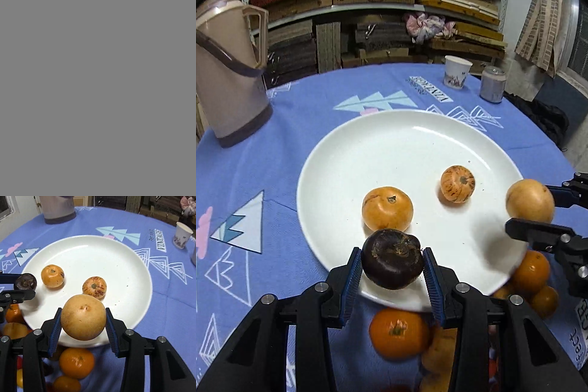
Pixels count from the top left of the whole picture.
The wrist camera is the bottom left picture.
Q1. Planning a pinch grasp on the pale yellow round fruit at pixel (83,317): how wide is it?
A1. 4.1 cm.

Q2. Give me the range from the camera to the pale yellow round fruit at pixel (83,317).
A2. 9.0 cm.

